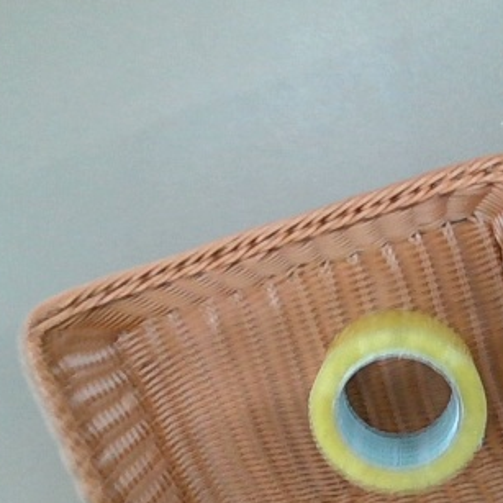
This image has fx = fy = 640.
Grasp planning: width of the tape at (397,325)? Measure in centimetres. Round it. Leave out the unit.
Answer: 11
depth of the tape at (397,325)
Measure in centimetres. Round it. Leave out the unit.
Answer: 41
